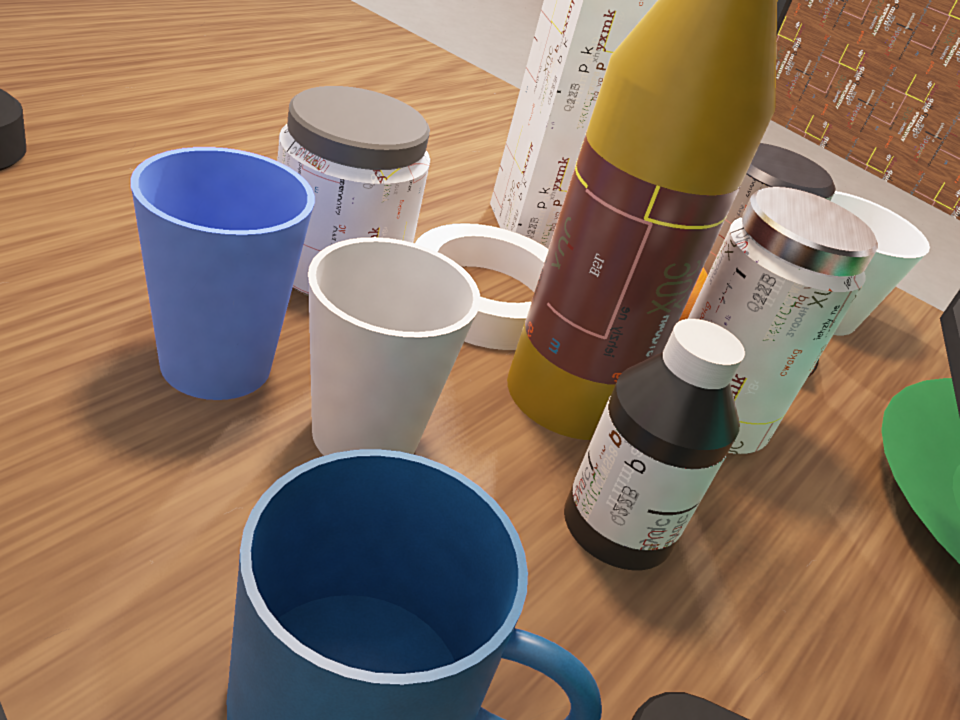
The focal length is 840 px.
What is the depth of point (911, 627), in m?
0.402
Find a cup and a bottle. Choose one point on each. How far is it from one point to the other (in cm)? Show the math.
Cup: at (219, 271), depth ≈ 35.8 cm
Bottle: at (657, 448), depth ≈ 34.6 cm
Gap in the image plane ≈ 19.8 cm
Depth gap = 35.8 - 34.6 = 1.2 cm
Straight-line distance = √(gap in the image plane² + depth gap²) = √(19.8² + 1.2²) = 19.8 cm
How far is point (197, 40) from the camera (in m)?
0.772
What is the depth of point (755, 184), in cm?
49.0
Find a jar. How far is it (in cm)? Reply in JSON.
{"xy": [782, 297], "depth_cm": 40.6}
